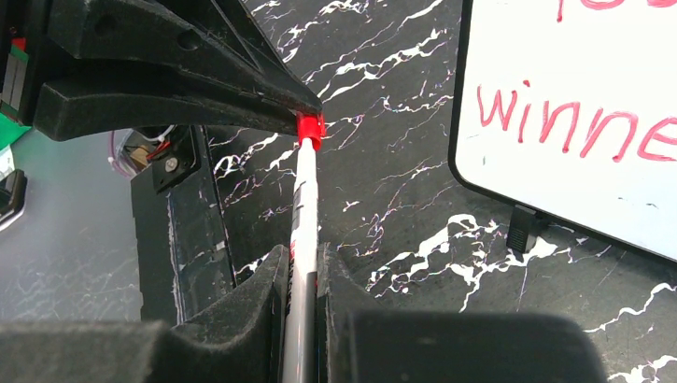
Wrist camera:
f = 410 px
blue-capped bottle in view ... NO
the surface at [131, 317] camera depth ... 42 cm
